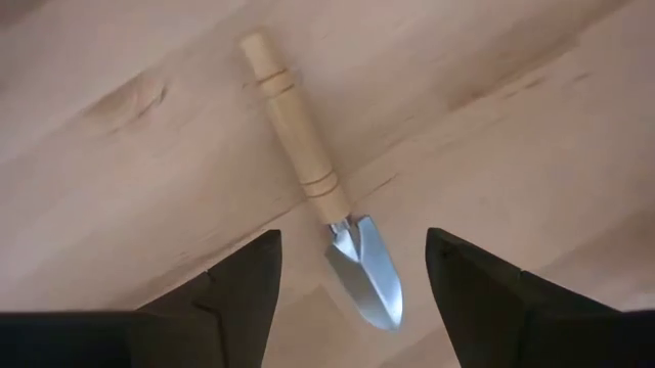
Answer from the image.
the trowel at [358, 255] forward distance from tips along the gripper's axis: 5.8 centimetres
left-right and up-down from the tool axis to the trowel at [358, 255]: 0.8 centimetres right, 4.2 centimetres down
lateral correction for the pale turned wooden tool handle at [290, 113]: left
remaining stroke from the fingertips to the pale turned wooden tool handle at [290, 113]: 5.5 centimetres
